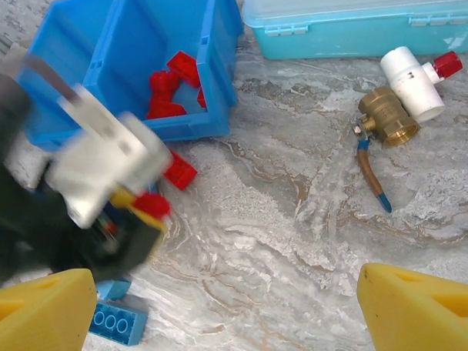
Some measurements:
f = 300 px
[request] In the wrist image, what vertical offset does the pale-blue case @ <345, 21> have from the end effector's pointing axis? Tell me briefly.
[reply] Offset is 0.077 meters up.
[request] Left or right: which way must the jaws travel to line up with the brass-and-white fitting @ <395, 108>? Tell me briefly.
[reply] I'd say right.
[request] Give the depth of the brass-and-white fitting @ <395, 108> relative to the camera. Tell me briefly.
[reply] That's 0.301 meters.
